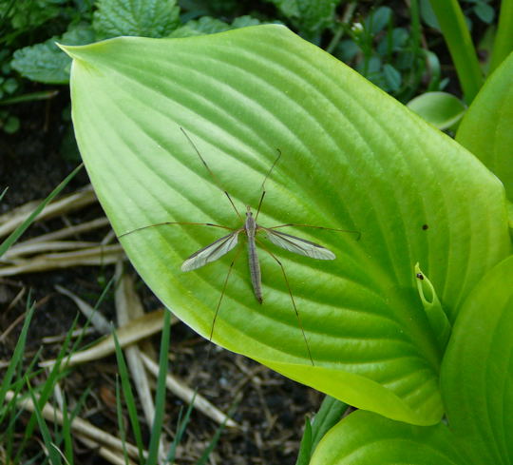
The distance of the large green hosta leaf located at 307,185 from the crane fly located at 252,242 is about 25 millimeters.
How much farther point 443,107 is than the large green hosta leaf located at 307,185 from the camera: 87 millimeters.
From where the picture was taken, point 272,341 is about 273 millimeters away.
